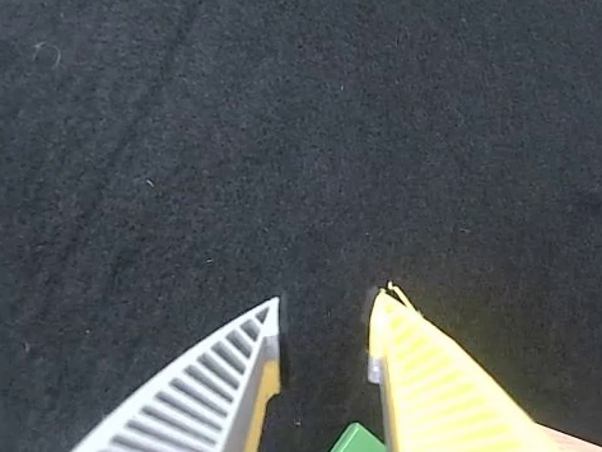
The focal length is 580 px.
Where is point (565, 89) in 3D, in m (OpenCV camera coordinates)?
(0.105, -0.054, 0.227)

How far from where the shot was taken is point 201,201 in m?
0.183

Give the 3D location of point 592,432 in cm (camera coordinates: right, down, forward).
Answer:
(9.3, 6.6, 18.2)

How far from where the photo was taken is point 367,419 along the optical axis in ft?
0.558

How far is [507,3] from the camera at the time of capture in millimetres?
237

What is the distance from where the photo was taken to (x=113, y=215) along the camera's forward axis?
17.7 centimetres

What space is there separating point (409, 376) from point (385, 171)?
0.339 ft

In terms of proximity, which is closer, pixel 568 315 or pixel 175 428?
pixel 175 428

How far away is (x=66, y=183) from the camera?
177mm

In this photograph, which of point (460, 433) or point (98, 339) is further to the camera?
point (98, 339)

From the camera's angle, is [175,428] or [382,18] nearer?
[175,428]

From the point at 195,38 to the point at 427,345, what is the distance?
13.9cm

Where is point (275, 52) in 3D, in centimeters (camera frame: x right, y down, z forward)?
(-0.9, -6.2, 20.7)

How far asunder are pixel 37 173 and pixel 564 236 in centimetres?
17.6

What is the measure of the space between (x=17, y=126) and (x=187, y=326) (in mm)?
81

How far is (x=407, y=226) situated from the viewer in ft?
0.637

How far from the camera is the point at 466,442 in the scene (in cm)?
8.9

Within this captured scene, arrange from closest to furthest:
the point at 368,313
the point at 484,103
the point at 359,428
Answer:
the point at 359,428 → the point at 368,313 → the point at 484,103

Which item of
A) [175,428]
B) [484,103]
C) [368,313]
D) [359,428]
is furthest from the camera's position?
[484,103]

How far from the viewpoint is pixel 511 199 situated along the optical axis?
0.206 metres

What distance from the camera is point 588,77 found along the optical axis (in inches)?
9.14

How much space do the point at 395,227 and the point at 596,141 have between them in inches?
3.68

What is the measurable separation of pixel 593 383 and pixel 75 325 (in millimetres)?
162
